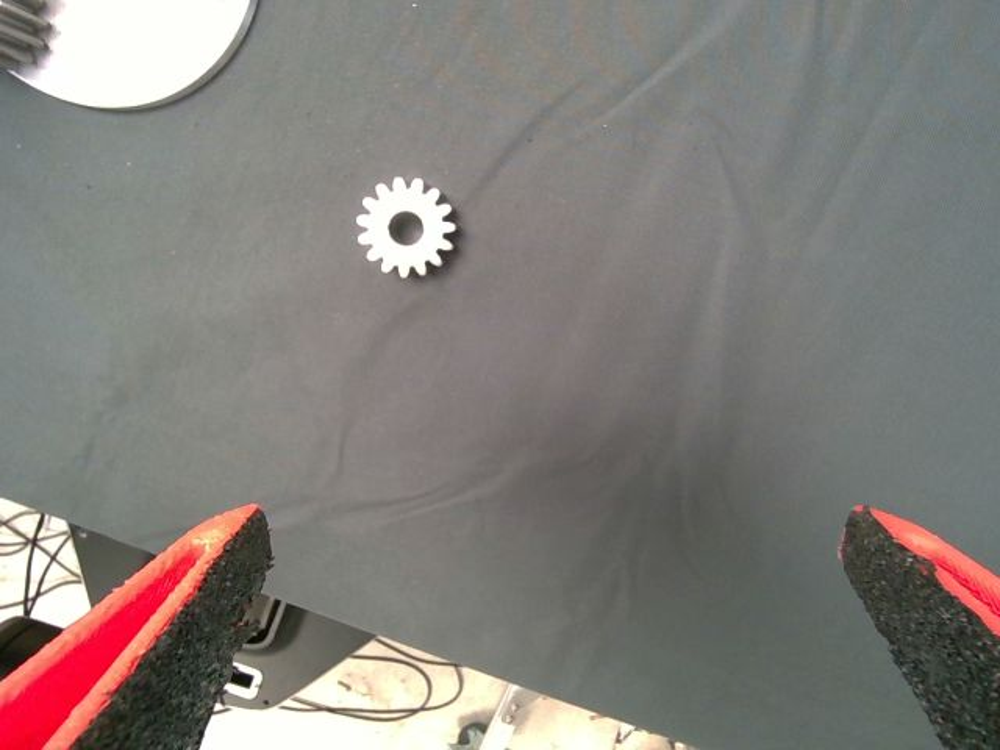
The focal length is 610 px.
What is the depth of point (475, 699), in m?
1.43
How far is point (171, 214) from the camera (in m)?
0.27
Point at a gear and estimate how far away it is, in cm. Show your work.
Position in the image: (403, 203)
Opposite edges: (402, 178), (410, 270)
Size in the image = √((410 - 402)² + (270 - 178)²) = 92 px
True size ≈ 3.8 cm
Distance = focal length · true size / size in the image = 610 · 3.8 / 92 = 25.2 cm
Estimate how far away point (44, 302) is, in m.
0.28
